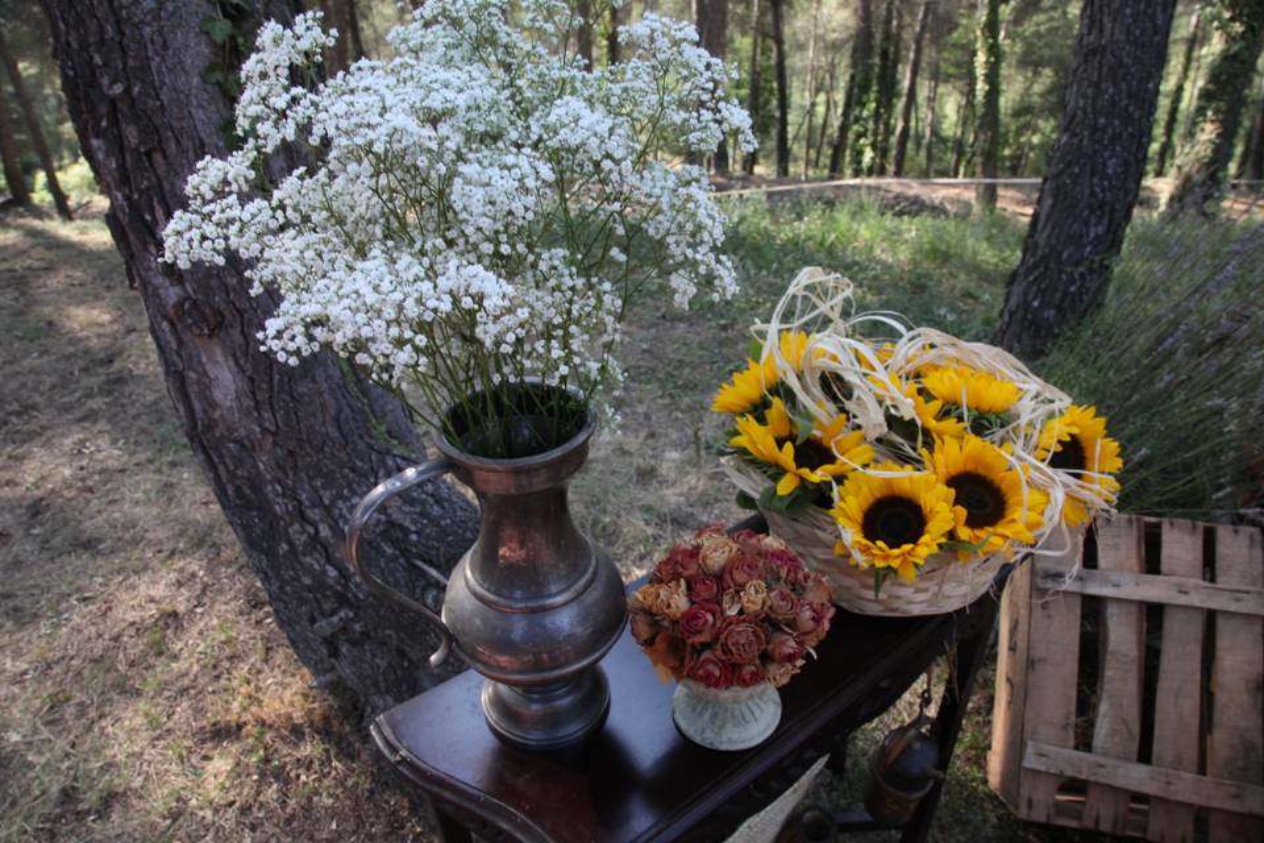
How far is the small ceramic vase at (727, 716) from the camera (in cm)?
116.6
